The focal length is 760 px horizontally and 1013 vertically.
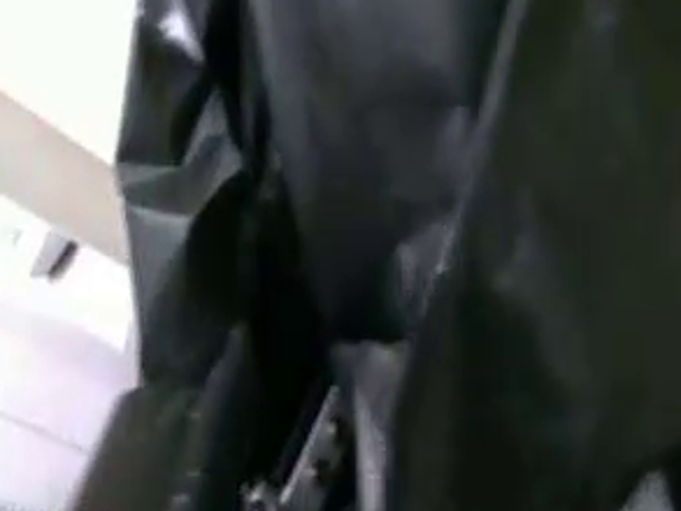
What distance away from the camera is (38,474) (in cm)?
115.7

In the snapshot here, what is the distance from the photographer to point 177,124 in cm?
13.2

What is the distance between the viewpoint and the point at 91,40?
62.0 centimetres

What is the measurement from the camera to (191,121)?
13.2 cm
